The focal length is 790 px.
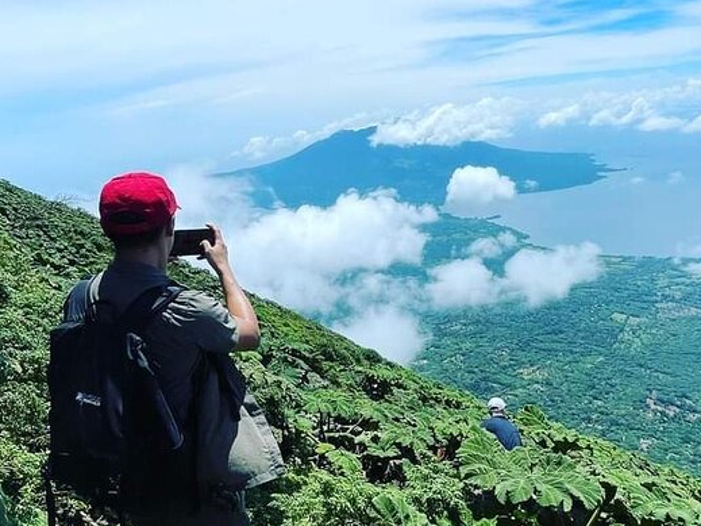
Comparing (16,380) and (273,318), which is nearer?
(16,380)

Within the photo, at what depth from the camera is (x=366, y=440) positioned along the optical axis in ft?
27.9

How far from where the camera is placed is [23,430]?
6.04 meters

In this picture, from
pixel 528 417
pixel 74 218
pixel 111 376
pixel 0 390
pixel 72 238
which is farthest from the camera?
pixel 74 218

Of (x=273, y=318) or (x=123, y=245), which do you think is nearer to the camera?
(x=123, y=245)

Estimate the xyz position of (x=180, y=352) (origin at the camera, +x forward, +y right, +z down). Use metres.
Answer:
(2.71, -0.59, 0.31)

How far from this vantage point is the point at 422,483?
255 inches

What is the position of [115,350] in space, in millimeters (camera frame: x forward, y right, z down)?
(2680, -803, 300)

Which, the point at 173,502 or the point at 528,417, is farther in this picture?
the point at 528,417

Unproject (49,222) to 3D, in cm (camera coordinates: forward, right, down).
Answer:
(2171, -836, -112)

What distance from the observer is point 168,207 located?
286cm

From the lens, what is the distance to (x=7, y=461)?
4.92 m

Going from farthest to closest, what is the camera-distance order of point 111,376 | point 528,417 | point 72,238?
point 72,238
point 528,417
point 111,376

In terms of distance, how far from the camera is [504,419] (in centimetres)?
926

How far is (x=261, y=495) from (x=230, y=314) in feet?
15.2

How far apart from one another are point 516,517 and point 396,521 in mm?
1359

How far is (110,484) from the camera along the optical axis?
2.81 m

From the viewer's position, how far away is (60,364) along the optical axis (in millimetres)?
2791

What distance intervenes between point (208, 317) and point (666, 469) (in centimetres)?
1276

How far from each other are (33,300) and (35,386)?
2186mm

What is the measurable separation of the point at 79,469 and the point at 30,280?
24.0ft

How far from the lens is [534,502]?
630 centimetres

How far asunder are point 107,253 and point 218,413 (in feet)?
56.9
